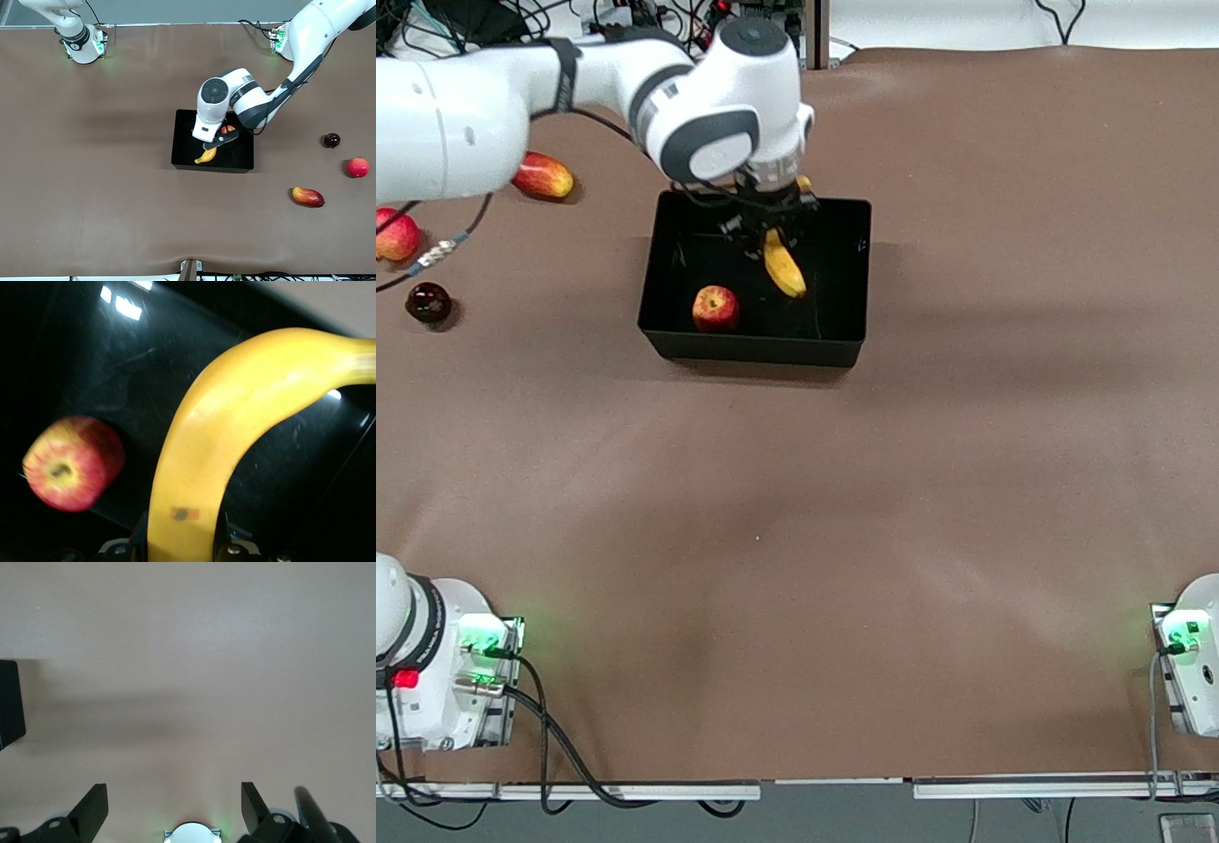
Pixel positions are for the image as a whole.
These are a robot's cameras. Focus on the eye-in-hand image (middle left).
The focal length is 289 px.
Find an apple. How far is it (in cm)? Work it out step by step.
Pixel: (73, 464)
Opposite edges: (41, 499), (105, 424)
Apparent size = sqrt((105 - 41)**2 + (499 - 424)**2) = 99 px
Real size ~ 7.4 cm
Distance = focal length * real size / apparent size = 289 * 7.4 / 99 = 21.6 cm
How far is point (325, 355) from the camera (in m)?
0.116
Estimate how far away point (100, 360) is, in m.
0.254
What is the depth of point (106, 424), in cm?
26.5
